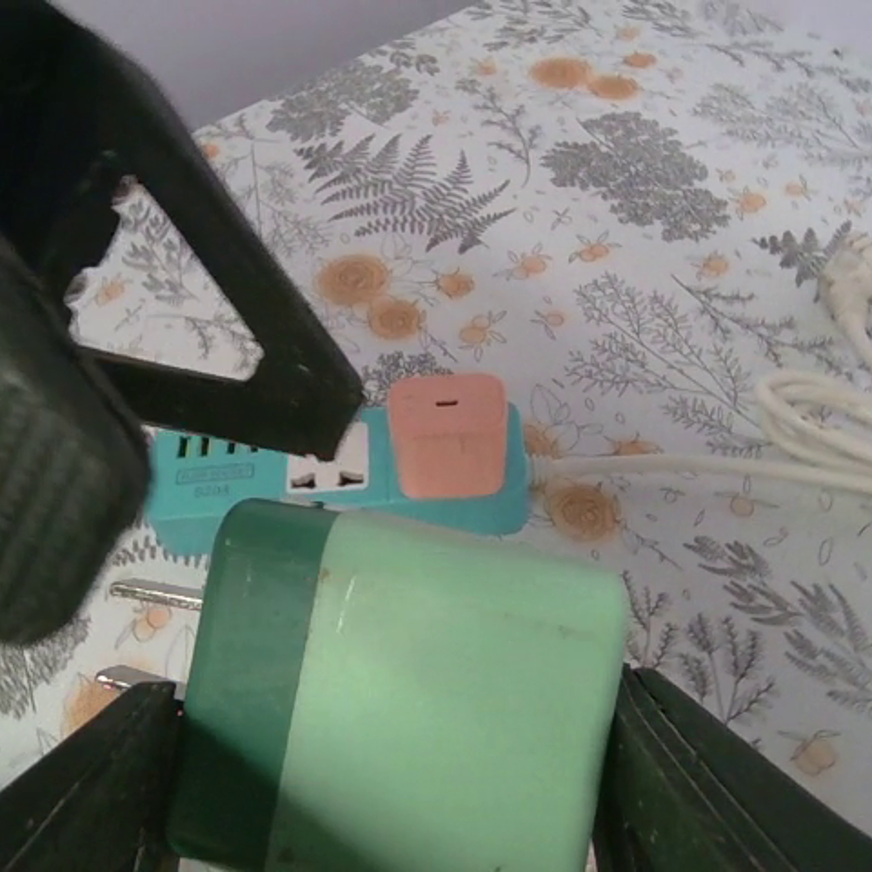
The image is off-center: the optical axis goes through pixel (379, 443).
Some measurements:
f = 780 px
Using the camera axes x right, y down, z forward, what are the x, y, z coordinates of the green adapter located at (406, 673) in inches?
(0.1, 0.9, 3.1)
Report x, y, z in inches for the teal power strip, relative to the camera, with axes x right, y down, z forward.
(-2.7, 0.5, 12.8)
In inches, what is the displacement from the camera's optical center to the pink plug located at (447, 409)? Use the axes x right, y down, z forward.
(1.0, -0.5, 11.0)
